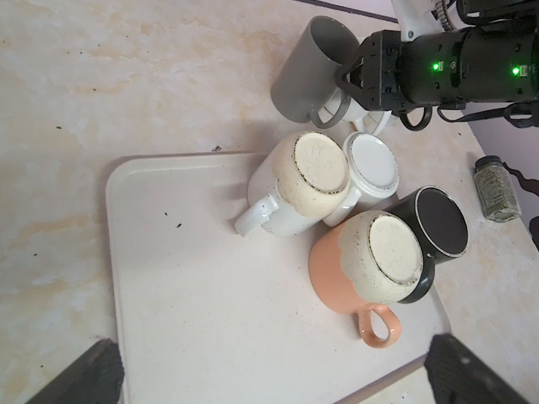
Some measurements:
Alignment check: must the black mug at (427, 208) move left or right in the picture to be in line with the fixed gripper?
Answer:
left
Camera stays still; the peach handle moves. Right or left to be horizontally centred?
Answer:
left
I need the black mug at the beige tray at (246, 362). Do I move it left or right in the picture?
Answer:
left
